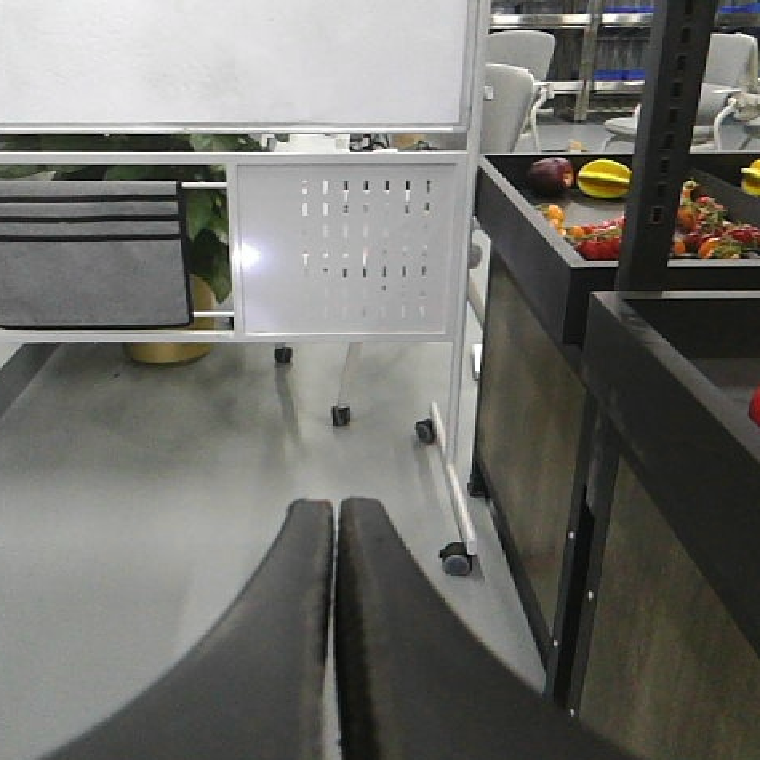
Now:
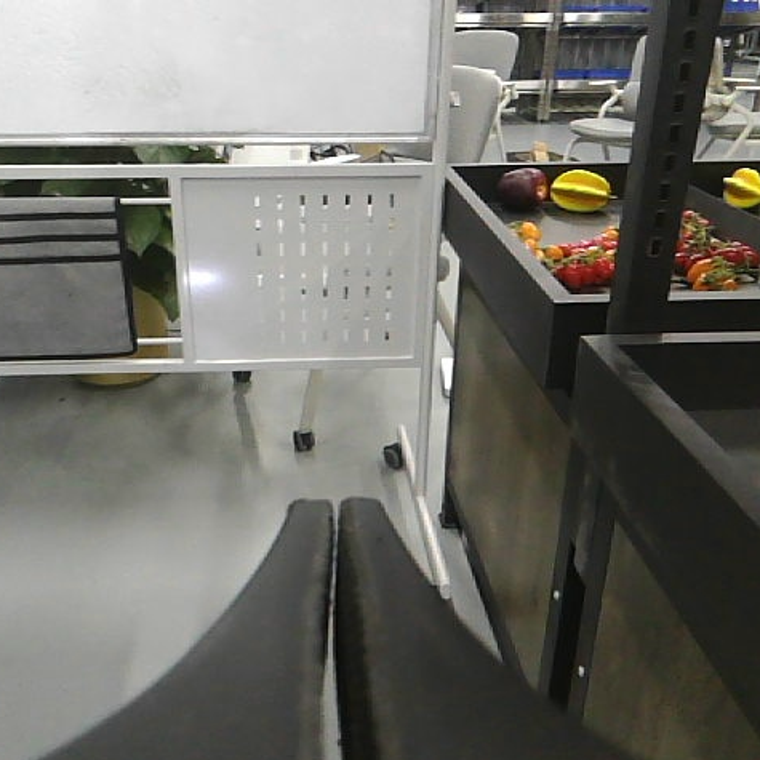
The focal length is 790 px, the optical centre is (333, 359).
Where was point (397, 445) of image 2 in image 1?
[429, 421]
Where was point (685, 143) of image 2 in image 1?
[684, 124]
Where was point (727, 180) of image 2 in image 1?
[745, 170]
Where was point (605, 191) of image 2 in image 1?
[627, 178]
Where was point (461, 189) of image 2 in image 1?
[493, 176]
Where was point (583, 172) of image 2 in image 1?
[607, 161]
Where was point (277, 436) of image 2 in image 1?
[316, 411]
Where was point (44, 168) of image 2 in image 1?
[107, 155]
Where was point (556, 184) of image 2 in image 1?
[582, 173]
